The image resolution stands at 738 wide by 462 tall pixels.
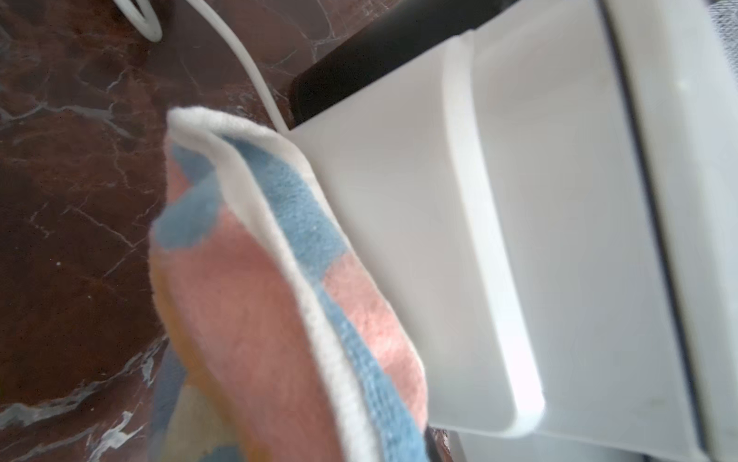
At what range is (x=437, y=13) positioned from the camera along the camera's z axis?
0.202 m

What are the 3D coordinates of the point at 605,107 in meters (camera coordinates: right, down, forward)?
(0.047, -0.023, 0.063)

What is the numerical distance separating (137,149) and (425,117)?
0.190 meters

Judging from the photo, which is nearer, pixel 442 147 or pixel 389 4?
pixel 442 147

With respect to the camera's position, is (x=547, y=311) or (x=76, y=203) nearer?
(x=547, y=311)

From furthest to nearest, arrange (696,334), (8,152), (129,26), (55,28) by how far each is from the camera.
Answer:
(129,26) → (55,28) → (8,152) → (696,334)

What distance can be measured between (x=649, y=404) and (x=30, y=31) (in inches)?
11.14

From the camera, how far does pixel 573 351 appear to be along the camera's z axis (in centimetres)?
7.3

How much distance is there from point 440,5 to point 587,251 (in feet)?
0.636

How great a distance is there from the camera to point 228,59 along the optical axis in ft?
0.804

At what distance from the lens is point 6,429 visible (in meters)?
0.131

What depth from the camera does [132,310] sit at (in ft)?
0.564

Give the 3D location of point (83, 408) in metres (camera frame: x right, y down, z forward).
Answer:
(-0.137, 0.080, 0.150)

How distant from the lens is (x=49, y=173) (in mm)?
155

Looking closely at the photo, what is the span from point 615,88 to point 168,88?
0.790 ft

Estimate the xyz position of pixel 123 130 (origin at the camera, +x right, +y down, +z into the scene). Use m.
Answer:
(-0.145, -0.055, 0.182)

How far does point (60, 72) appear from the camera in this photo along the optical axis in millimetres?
164

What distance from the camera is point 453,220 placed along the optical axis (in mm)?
76

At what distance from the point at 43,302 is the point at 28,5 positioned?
0.469 ft

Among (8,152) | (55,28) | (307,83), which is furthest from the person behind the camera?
(307,83)

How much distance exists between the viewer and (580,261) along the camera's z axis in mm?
67

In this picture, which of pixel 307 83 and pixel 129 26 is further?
pixel 307 83

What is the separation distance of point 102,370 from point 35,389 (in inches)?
0.92
